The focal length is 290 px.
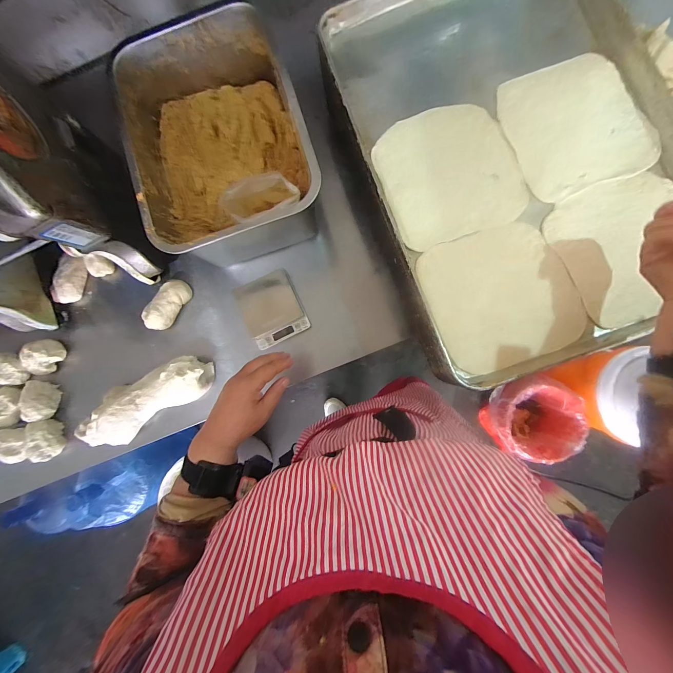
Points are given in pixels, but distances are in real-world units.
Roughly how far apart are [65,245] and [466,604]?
0.557 metres

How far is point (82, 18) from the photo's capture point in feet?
1.880

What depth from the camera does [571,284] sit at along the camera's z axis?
1.296 feet

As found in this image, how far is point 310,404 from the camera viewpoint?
1.281 metres

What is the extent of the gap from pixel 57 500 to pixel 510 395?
5.091 ft

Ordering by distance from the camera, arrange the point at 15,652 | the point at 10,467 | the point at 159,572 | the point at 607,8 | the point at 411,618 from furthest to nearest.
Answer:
the point at 15,652 > the point at 10,467 > the point at 607,8 > the point at 159,572 > the point at 411,618

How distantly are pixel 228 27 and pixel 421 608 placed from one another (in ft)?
2.516

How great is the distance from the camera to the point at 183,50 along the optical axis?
0.466 meters

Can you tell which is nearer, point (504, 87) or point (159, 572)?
point (159, 572)

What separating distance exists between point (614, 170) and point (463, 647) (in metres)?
0.570

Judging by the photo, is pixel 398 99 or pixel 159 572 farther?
pixel 398 99

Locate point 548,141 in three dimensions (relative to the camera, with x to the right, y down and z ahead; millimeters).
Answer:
(306, -282, 415)

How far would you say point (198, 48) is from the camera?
0.470 m

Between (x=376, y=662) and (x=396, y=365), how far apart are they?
45.07 inches

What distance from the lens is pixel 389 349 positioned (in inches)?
49.95

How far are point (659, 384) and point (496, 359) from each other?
0.152m

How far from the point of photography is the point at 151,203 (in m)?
0.430

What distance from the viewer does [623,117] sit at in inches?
15.81

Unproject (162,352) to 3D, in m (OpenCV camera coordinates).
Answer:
(-0.381, 0.035, 0.629)

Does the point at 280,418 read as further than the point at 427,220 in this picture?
Yes

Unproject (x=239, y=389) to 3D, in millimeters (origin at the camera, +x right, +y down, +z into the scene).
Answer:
(-121, 66, 356)

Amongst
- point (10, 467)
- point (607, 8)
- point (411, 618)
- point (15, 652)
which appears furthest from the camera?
point (15, 652)

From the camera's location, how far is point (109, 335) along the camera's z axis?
2.023ft
